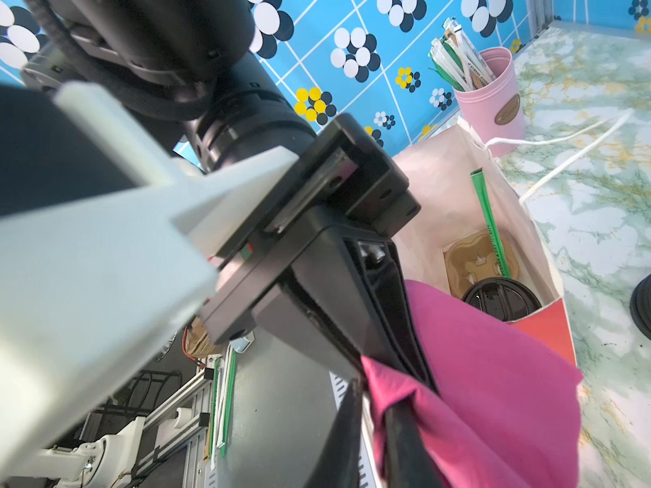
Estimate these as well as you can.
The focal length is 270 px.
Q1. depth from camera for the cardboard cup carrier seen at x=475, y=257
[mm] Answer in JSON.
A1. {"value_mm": 436}

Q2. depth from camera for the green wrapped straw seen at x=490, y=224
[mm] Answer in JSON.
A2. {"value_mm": 320}

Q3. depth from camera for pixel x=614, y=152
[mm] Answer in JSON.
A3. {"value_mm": 364}

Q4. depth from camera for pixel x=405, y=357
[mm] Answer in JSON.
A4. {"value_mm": 106}

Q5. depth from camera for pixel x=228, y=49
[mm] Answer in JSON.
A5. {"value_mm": 115}

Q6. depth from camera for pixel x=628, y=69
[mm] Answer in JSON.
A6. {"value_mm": 399}

